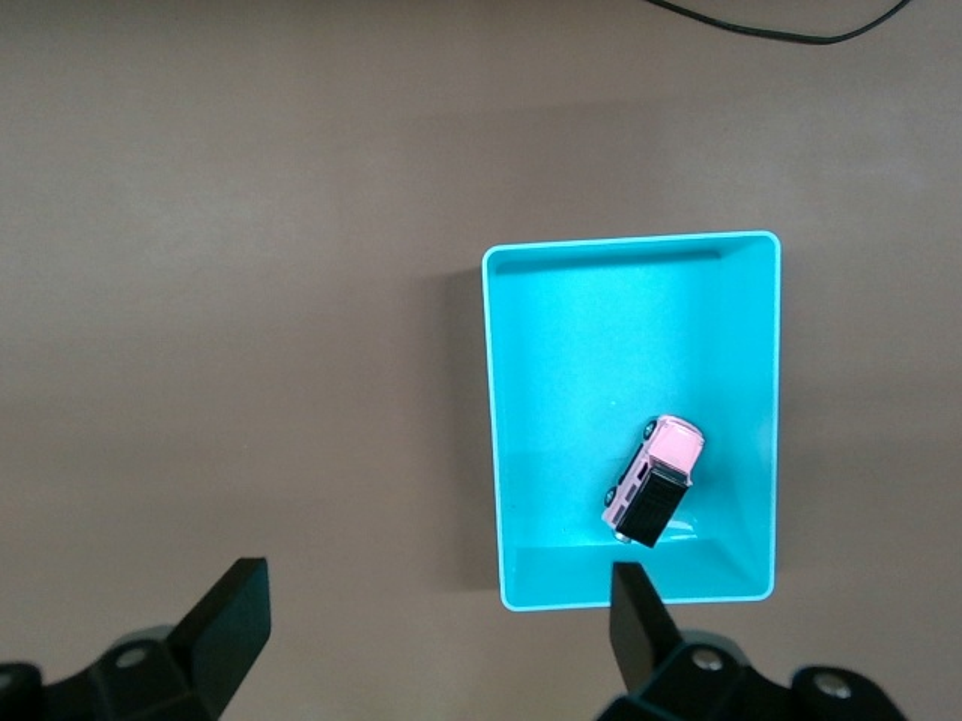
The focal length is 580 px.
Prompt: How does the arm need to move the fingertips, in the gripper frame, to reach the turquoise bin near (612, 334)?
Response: right: 0.14 metres / up: 0.04 metres / forward: 0.42 metres

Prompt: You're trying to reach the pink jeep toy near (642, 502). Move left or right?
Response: right

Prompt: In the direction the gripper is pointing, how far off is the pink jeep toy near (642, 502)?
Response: 0.36 metres

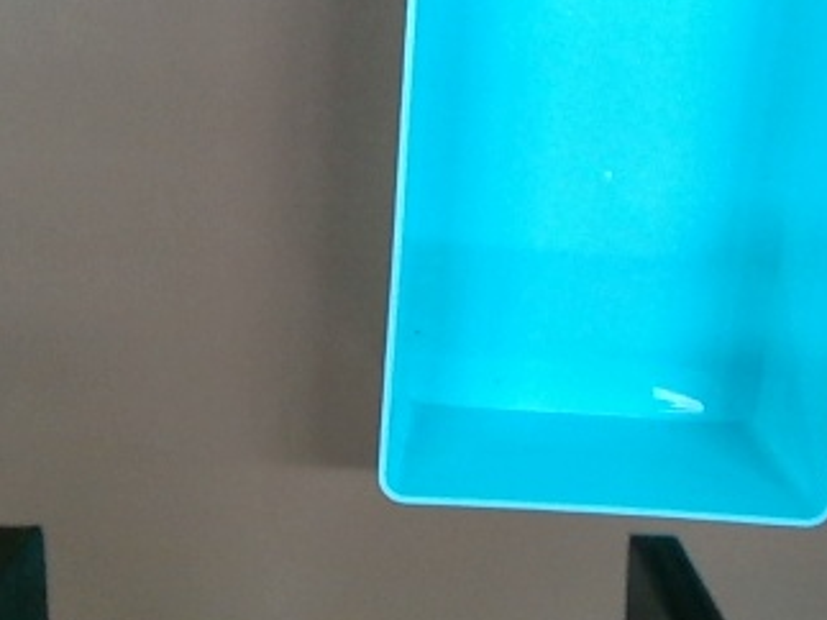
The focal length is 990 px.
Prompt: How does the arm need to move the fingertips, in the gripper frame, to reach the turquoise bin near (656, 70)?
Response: right: 0.15 metres / up: 0.08 metres / forward: 0.41 metres

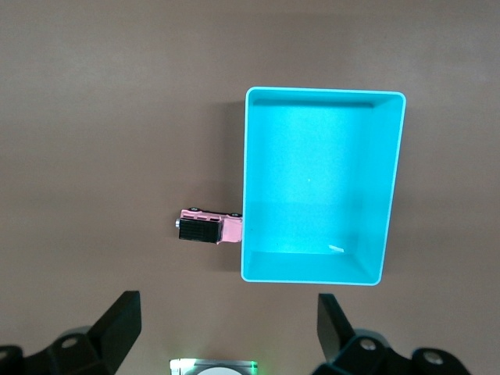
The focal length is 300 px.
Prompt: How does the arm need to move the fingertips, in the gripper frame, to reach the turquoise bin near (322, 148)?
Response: right: 0.15 metres / up: 0.09 metres / forward: 0.41 metres

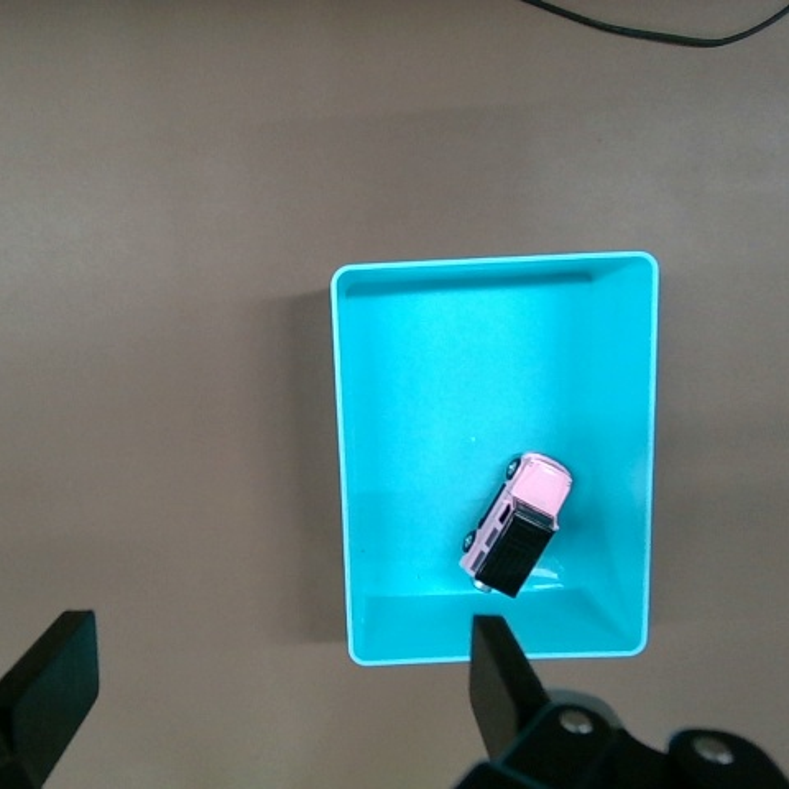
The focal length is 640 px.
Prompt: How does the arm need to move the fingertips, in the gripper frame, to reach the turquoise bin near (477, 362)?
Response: right: 0.14 metres / up: 0.04 metres / forward: 0.41 metres

